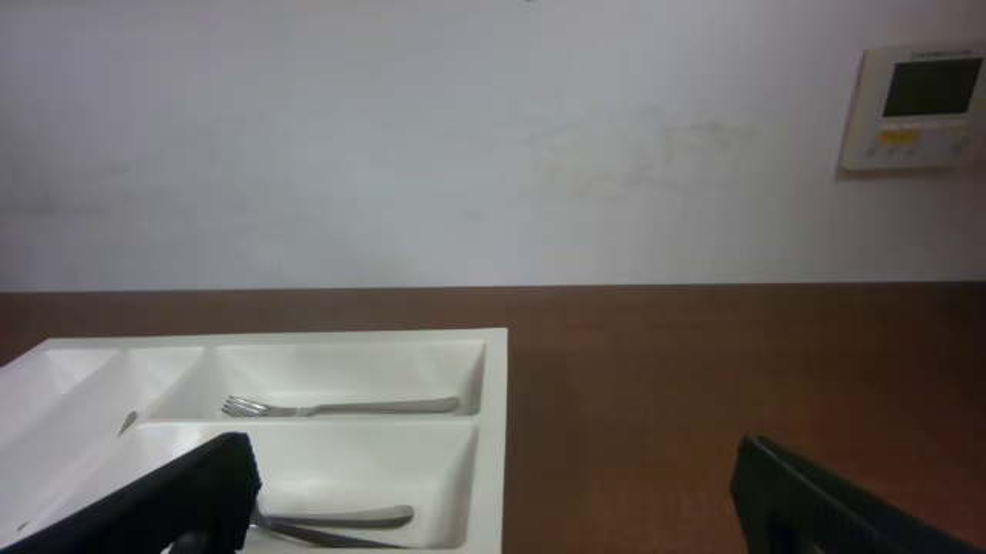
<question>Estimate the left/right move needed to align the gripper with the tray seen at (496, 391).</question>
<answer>right 0.004 m</answer>
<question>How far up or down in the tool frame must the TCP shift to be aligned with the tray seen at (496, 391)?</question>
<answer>down 0.152 m</answer>
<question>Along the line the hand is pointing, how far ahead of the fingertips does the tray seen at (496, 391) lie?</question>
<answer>about 0.218 m</answer>
